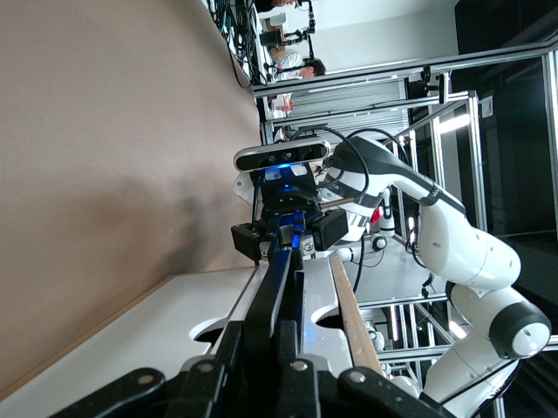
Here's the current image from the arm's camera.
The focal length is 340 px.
Prompt: Which is closest to the camera between the handle at (277, 279) and the spot at (153, 304)?
[a] the handle at (277, 279)
[b] the spot at (153, 304)
Response: a

Prompt: What's the depth of the spot at (210, 138) in this frame?
[a] 14 in
[b] 27 in
Response: b

Prompt: does the spot at (320, 330) exceed 4.5 in in distance from the camera
[a] Yes
[b] No
Response: a

Prompt: What is the depth value of the spot at (110, 185)?
[a] 30 in
[b] 12 in
[c] 19 in
[d] 47 in
Response: b

Prompt: Can you tell how far the spot at (34, 323) is from the camera?
[a] 6 in
[b] 8 in
Response: b

Prompt: Is the spot at (337, 298) or is the spot at (160, 229) the farther one from the camera?
[a] the spot at (160, 229)
[b] the spot at (337, 298)
Response: a

